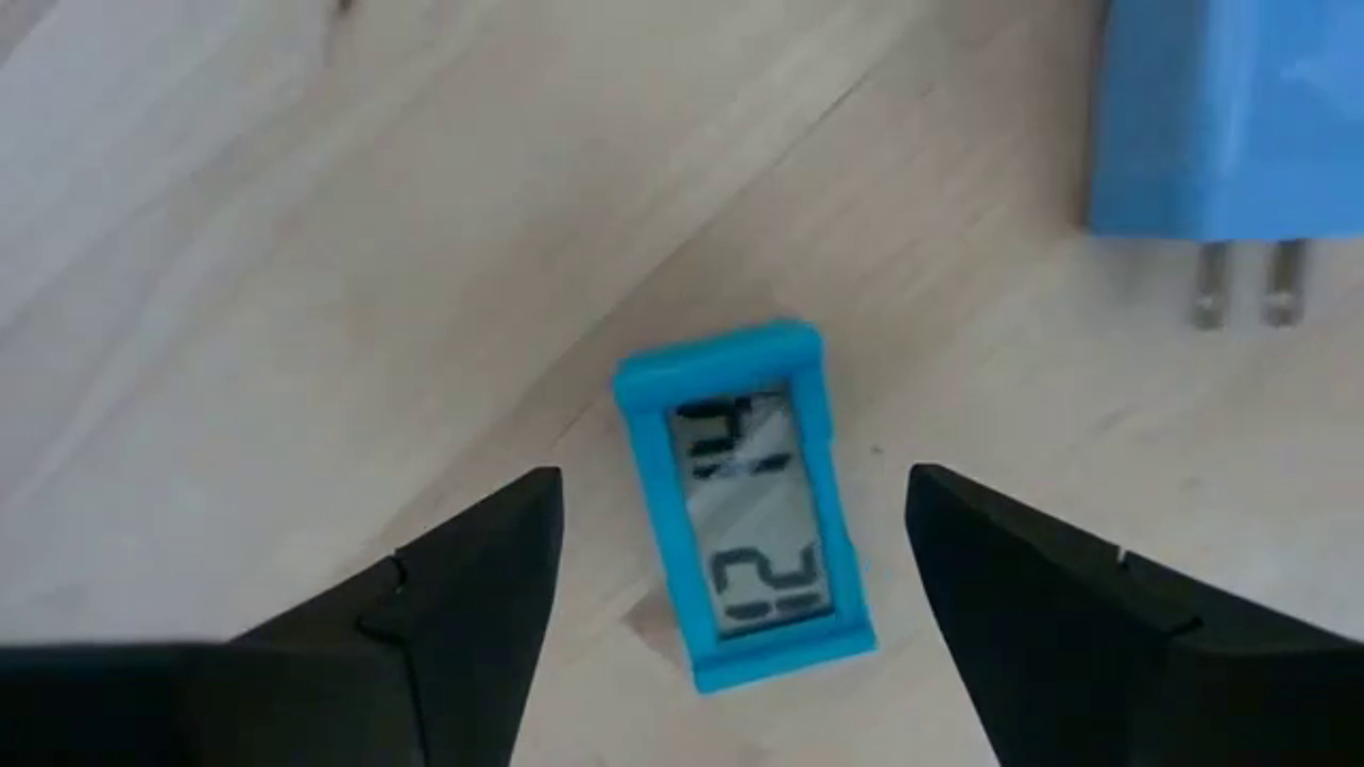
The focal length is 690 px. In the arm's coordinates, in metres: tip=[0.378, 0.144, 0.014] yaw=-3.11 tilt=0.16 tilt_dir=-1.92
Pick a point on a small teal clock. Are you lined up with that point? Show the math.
Small teal clock: at (721, 397)
Going straight down, the gripper lands at: (734, 468)
Gap right in the picture ≈ -0.003 m
Gap up in the picture ≈ 0.013 m
Picture right, in the arm's axes = (cos(yaw), sin(yaw)) = (cos(-3.11), sin(-3.11)) = (-1.000, -0.032)
Picture up, in the arm's axes = (-sin(yaw), cos(yaw)) = (0.032, -1.000)
Move = gap right × picture right + gap up × picture up = -0.003 × (-1.000, -0.032) + 0.013 × (0.032, -1.000) = (0.003, -0.013) m
Goal = tip + move = (0.378, 0.144) + (0.003, -0.013) = (0.381, 0.131) m
Distance to move = √(0.003² + (-0.013)²) = 0.013 m
Lined up (within 0.02 m)? 0.013 < 0.02, so yes
